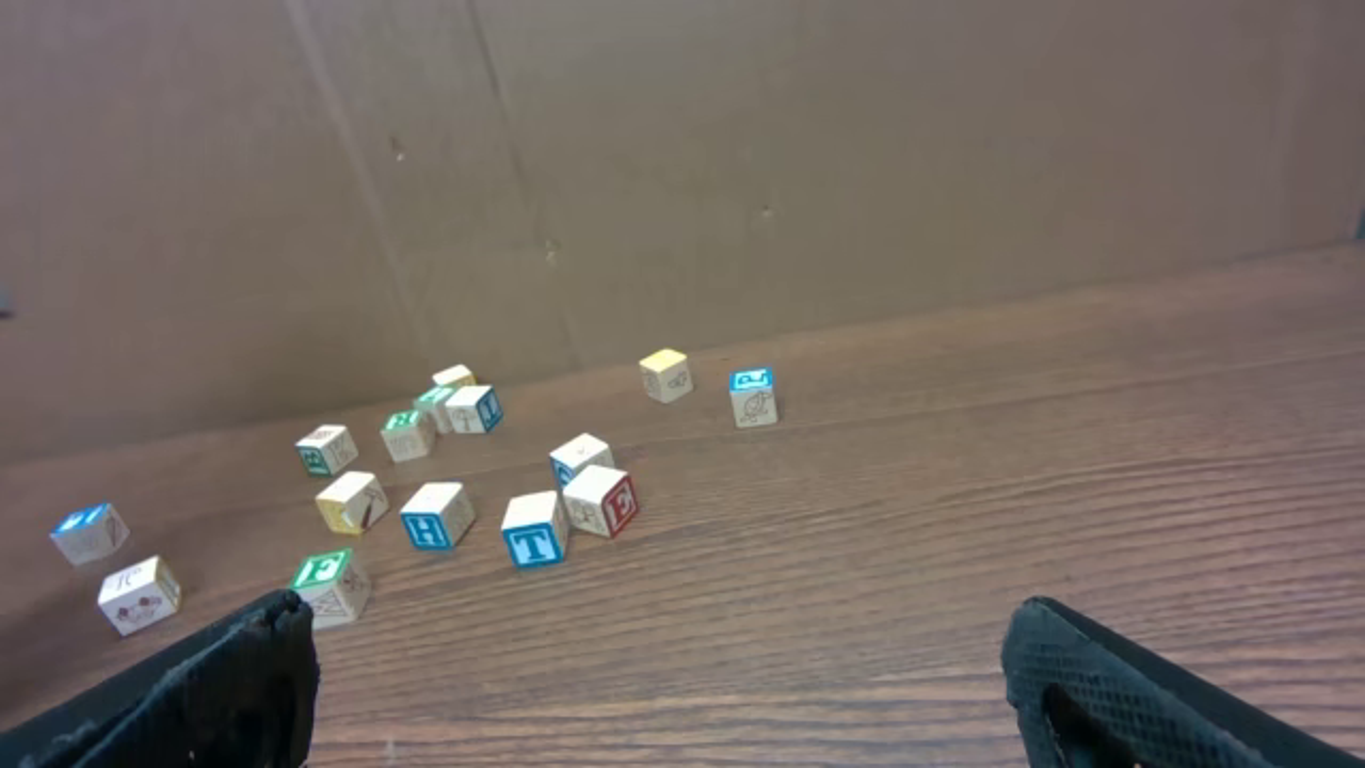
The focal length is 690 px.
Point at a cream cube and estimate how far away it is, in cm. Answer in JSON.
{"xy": [139, 594], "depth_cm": 42.3}
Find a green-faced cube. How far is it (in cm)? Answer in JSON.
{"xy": [329, 583], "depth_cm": 38.4}
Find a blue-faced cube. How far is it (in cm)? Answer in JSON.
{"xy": [88, 534], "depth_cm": 51.6}
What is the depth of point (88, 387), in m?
0.727
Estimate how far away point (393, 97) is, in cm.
55.9
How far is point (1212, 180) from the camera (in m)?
0.548
